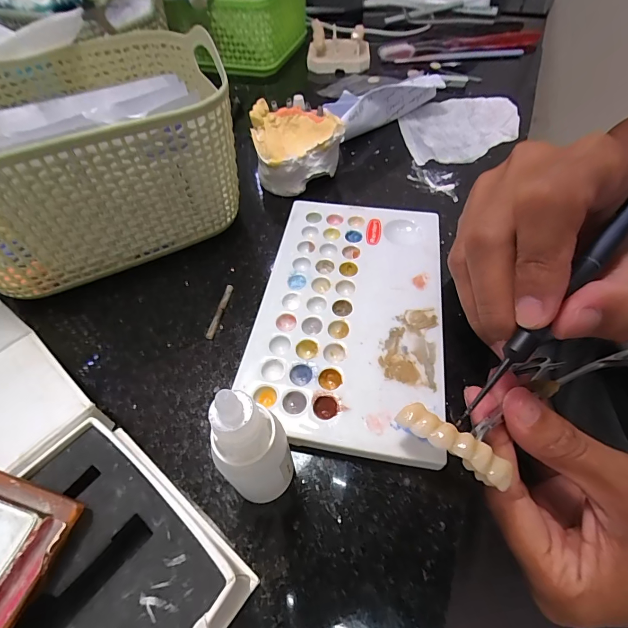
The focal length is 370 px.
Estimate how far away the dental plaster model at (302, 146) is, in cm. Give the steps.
Endpoints: (296, 96), (296, 196)
True size ≈ 7.2 cm
Size in pixels = 196 - 96 = 100 px
Depth = focal length · true size / size in pixels = 370 · 7.2 / 100 = 26.6 cm
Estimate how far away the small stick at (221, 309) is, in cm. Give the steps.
Endpoints: (232, 285), (208, 340)
True size ≈ 3.3 cm
Size in pixels = √((232 - 208)² + (340 - 285)²) = 60 px
Depth = focal length · true size / size in pixels = 370 · 3.3 / 60 = 20.4 cm
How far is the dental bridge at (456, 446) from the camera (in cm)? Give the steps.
Endpoints: (402, 408), (510, 483)
True size ≈ 4.8 cm
Size in pixels = √((510 - 402)² + (483 - 408)²) = 131 px
Depth = focal length · true size / size in pixels = 370 · 4.8 / 131 = 13.6 cm
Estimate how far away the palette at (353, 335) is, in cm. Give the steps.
Endpoints: (339, 204), (339, 453)
True size ≈ 13.4 cm
Size in pixels = 453 - 204 = 249 px
Depth = focal length · true size / size in pixels = 370 · 13.4 / 249 = 19.9 cm
